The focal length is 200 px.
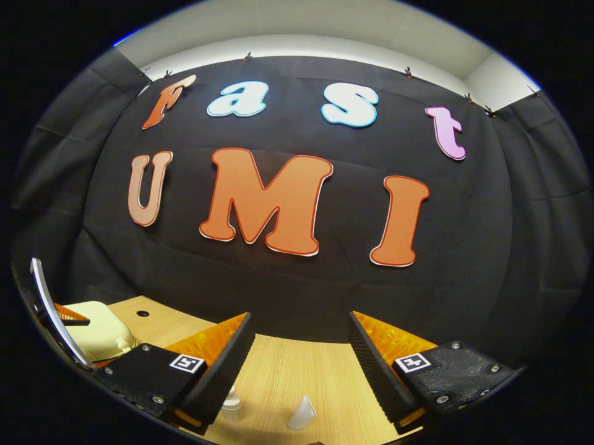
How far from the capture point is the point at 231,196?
523mm

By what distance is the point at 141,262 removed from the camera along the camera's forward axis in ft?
1.830

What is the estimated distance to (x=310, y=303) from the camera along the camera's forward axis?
0.536m

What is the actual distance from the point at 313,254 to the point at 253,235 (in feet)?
0.565

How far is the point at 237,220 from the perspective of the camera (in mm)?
525

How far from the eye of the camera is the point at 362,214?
51.0 cm

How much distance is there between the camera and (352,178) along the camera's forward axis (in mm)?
509

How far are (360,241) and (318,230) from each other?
120 mm

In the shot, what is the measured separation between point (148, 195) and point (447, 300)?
3.769 ft

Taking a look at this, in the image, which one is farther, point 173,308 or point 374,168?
point 173,308

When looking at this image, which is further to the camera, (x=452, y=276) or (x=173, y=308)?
(x=173, y=308)

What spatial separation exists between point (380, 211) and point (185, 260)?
611mm

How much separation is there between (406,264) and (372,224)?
7.12 inches

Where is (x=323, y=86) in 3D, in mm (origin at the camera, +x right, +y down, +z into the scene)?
(87, -528, 511)

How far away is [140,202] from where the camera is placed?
0.545 m

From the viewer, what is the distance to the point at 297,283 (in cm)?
53.2

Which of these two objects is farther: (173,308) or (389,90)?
(173,308)

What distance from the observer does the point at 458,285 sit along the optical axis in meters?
0.495

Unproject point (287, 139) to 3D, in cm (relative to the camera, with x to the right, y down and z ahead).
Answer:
(-2.8, -26.8, 51.7)

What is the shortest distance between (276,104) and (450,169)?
2.040ft

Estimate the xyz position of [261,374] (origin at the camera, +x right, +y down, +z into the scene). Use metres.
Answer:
(-0.096, 0.455, 0.364)
